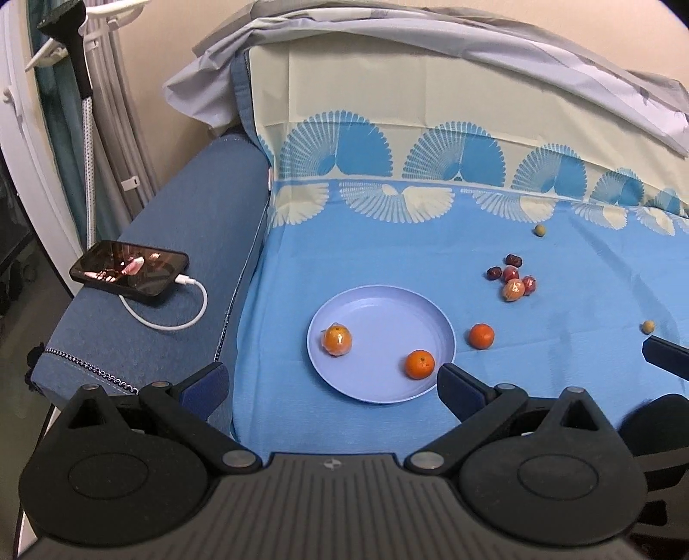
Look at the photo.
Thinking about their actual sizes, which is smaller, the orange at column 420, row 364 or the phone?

The orange.

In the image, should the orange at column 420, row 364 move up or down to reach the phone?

Up.

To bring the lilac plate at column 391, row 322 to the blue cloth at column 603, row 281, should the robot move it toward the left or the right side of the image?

Right.

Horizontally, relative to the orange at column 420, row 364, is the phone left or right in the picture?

Left.

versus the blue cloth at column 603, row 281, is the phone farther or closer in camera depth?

Closer.

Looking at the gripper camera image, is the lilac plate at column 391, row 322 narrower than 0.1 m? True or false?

False.

